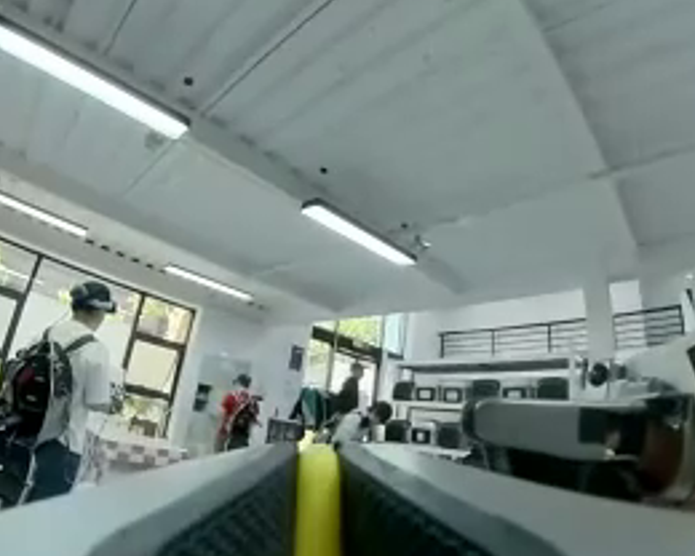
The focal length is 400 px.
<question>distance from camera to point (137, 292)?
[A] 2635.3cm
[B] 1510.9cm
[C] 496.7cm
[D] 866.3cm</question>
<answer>C</answer>
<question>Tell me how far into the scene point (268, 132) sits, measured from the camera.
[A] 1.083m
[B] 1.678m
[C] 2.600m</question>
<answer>C</answer>
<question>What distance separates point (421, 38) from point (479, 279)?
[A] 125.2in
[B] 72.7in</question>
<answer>A</answer>
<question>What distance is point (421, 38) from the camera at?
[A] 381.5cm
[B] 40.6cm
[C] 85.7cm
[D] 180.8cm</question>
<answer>D</answer>
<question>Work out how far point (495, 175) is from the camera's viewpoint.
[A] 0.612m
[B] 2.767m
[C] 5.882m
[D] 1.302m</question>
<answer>B</answer>
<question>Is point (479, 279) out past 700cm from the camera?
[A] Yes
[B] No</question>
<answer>B</answer>
